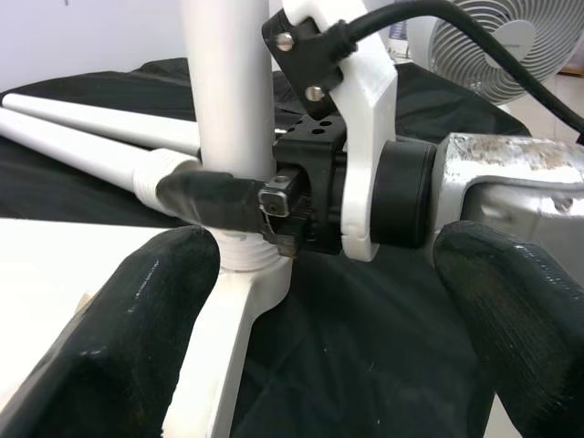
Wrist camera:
Question: The fan at (516,38) is how far from the camera?
Answer: The picture puts the fan at (516,38) at a depth of 479 mm.

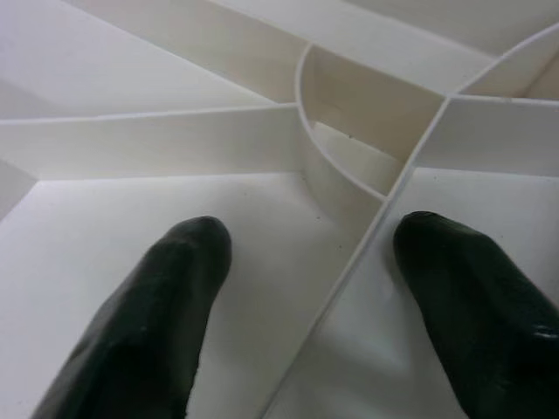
Question: The spot at pixel (307,405) is how far from the camera?
Answer: The picture puts the spot at pixel (307,405) at a depth of 87 mm.

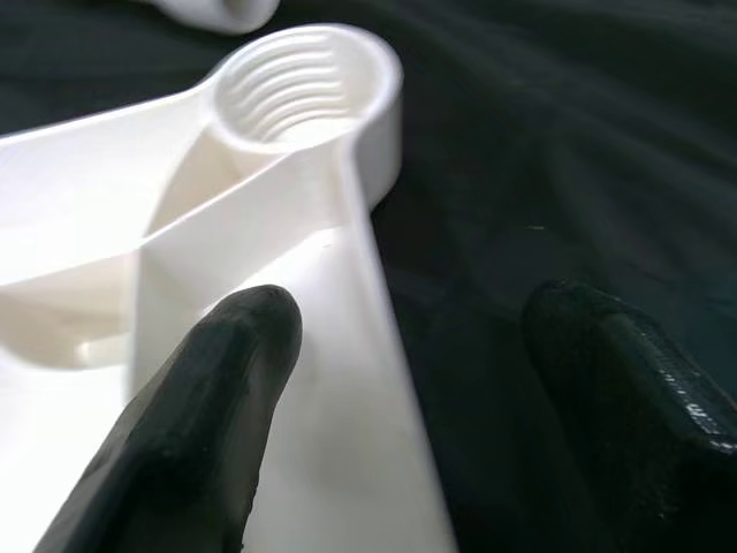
Question: The empty threaded socket at (302,85) is how far from the camera?
Answer: The picture puts the empty threaded socket at (302,85) at a depth of 135 mm.

